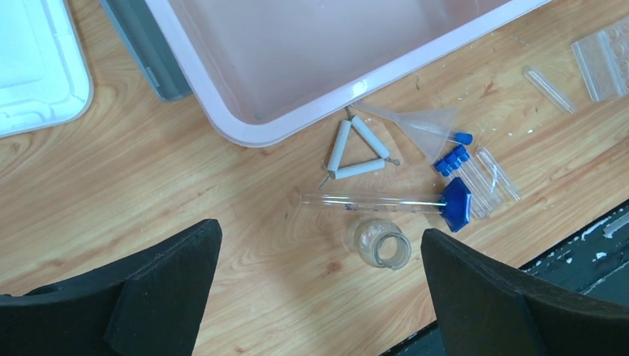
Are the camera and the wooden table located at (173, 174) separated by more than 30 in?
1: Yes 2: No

2: No

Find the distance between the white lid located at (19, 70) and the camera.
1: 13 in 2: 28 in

1: 13 in

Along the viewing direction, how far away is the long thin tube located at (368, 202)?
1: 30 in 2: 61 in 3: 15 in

3: 15 in

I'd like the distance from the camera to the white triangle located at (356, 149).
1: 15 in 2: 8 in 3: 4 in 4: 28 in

1: 15 in

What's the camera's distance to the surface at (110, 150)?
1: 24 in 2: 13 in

2: 13 in

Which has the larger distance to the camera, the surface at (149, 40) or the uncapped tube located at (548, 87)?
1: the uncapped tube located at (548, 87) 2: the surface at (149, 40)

1: the uncapped tube located at (548, 87)

